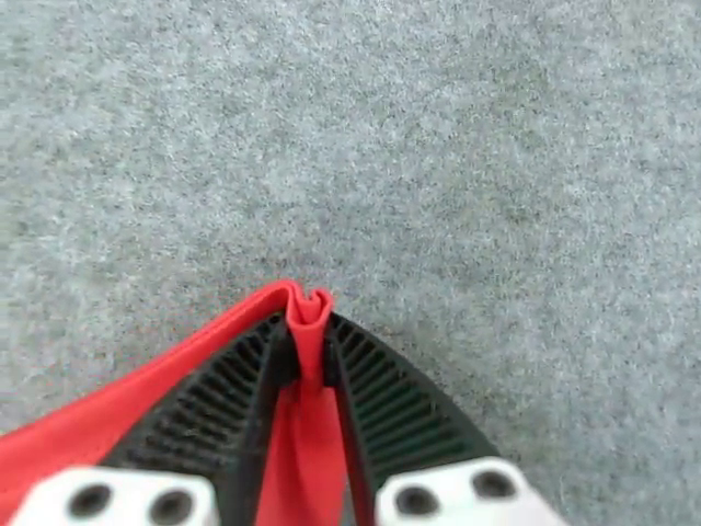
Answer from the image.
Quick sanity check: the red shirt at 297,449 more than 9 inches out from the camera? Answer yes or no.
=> No.
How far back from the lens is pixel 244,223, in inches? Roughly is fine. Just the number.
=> 7
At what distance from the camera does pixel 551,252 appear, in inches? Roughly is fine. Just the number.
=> 7
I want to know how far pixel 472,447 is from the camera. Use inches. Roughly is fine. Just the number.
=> 3
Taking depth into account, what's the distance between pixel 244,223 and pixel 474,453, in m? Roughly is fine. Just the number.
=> 0.11
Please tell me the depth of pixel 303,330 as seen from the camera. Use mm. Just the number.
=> 126
